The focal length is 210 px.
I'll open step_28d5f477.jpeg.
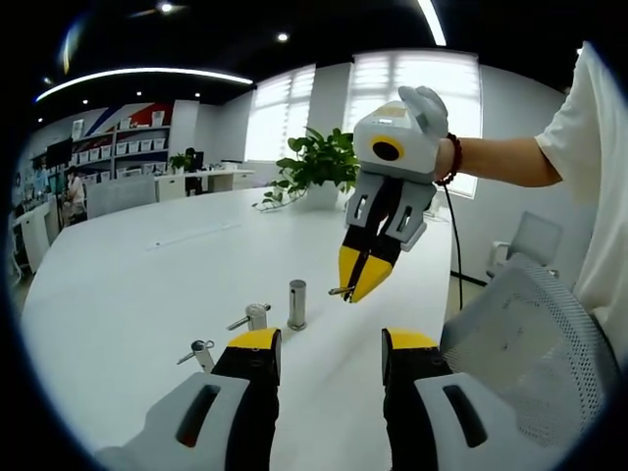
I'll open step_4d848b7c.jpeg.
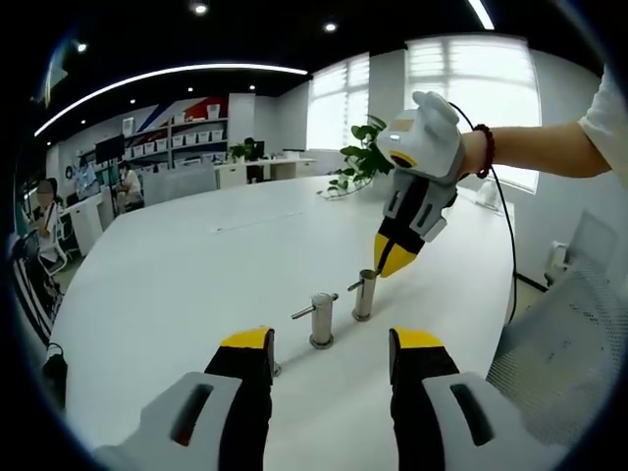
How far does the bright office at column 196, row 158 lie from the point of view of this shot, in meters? approx. 3.93 m
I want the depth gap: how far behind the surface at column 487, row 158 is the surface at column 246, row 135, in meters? approx. 4.32 m
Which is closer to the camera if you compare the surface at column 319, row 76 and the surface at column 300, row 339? the surface at column 300, row 339
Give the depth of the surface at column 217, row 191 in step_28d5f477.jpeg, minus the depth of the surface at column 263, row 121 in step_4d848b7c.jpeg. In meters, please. -1.35 m
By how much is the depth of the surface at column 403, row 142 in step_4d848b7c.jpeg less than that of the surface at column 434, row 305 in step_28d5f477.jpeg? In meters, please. 0.16 m
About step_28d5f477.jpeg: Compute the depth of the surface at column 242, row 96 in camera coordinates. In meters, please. approx. 3.60 m
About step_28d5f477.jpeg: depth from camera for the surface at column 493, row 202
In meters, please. approx. 1.66 m
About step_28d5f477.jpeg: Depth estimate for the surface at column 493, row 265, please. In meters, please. approx. 1.38 m
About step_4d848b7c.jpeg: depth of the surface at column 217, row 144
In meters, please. approx. 4.12 m
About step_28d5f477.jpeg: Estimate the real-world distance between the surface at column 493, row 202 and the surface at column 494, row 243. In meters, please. approx. 0.62 m
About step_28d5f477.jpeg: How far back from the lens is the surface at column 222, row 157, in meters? approx. 4.35 m
